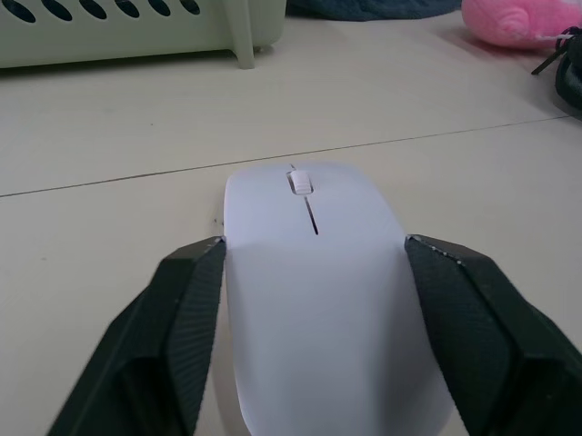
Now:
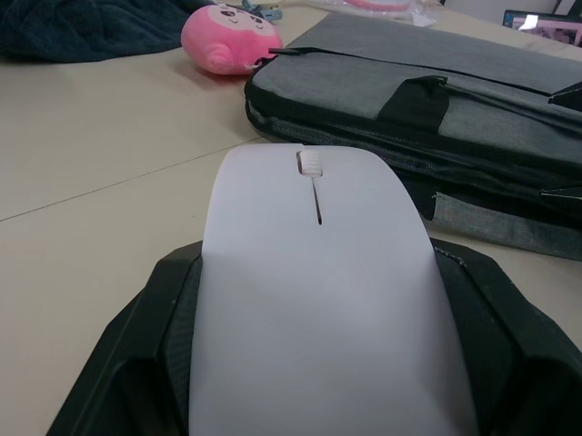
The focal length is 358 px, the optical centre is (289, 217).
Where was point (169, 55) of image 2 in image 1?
[431, 22]
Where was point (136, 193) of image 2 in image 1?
[457, 152]
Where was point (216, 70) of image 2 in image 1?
[502, 39]
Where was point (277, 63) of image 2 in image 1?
out of view
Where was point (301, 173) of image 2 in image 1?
moved
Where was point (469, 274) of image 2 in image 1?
on the gripper
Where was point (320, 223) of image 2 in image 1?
moved
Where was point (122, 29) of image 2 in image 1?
out of view
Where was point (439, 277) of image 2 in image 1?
on the gripper
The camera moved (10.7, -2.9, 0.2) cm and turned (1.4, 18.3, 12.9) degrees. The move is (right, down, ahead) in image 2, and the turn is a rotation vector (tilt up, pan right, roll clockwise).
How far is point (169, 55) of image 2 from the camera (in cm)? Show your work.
Same point in image 1: (431, 22)
Lens distortion: small
With the camera's turn undone = (431, 22) rotated by (-1.4, -18.3, -12.9) degrees = (268, 30)
Shift in x = 268 - 169 = 99 px
Pixels from centre = 268 - 289 = -21 px
Depth = (focal length * move right - pixels from centre * move ahead) / shift = (358 * 10.7 - (-21) * 0.2) / 99 = (3830.6 - (-4.2)) / 99 = 3834.8 / 99 = 38.7 cm
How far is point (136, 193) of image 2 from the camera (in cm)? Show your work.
Same point in image 1: (457, 152)
Lens distortion: small
With the camera's turn undone = (457, 152) rotated by (-1.4, -18.3, -12.9) degrees = (317, 145)
Shift in x = 317 - 136 = 181 px
Pixels from centre = 317 - 289 = 28 px
Depth = (focal length * move right - pixels from centre * move ahead) / shift = (358 * 10.7 - 28 * 0.2) / 181 = (3830.6 - 5.6) / 181 = 3825 / 181 = 21.1 cm
